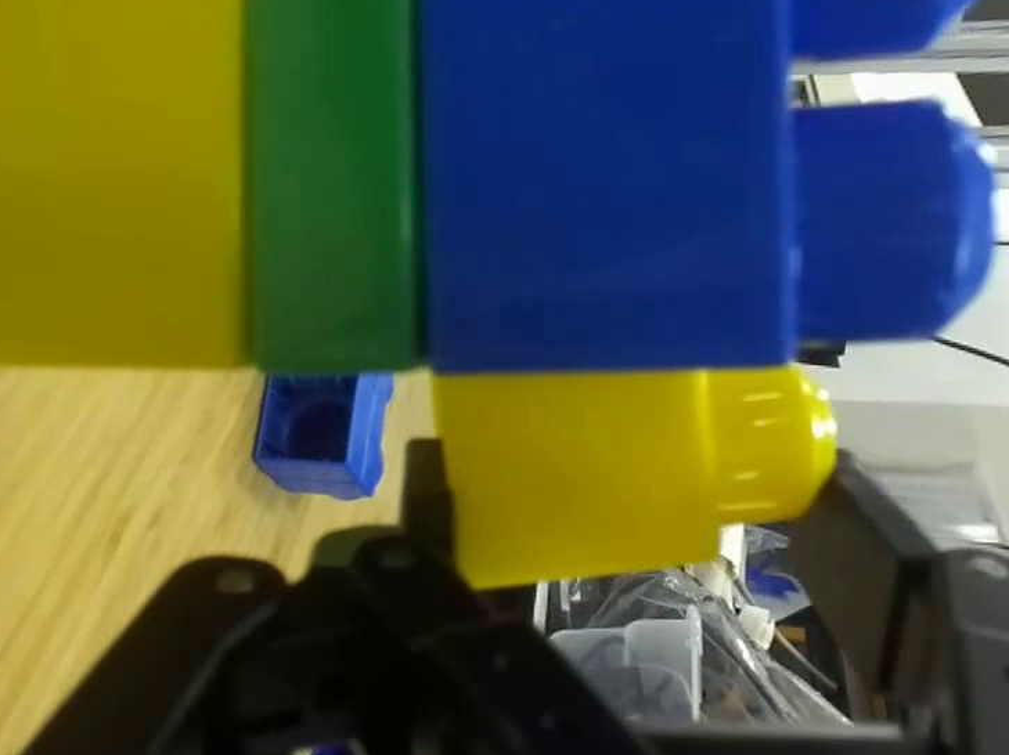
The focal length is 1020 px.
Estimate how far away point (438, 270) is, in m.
0.114
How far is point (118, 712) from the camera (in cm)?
9.3
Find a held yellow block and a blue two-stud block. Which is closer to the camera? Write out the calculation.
Held yellow block: pixel (579, 472), depth: about 14.1 cm
Blue two-stud block: pixel (608, 125), depth: about 10.9 cm
Comparison: 10.9 < 14.1
Answer: blue two-stud block
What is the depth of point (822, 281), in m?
0.114
